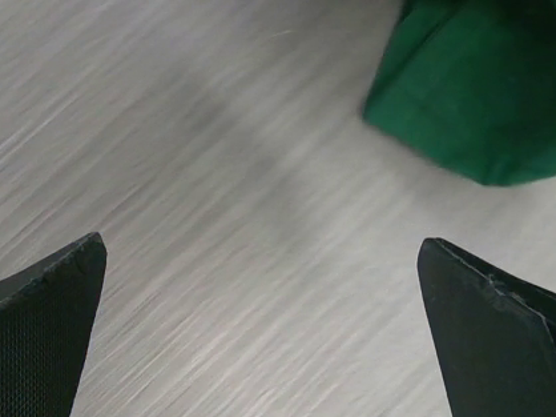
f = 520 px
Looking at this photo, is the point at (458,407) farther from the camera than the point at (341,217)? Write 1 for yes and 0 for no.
0
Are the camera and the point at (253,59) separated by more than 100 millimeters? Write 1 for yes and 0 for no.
1
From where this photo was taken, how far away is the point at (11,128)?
Depth: 294 millimeters.
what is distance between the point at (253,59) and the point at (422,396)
Looks like 224 millimeters.
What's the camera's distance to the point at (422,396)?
318 millimeters from the camera.
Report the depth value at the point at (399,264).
Approximately 312 millimeters.
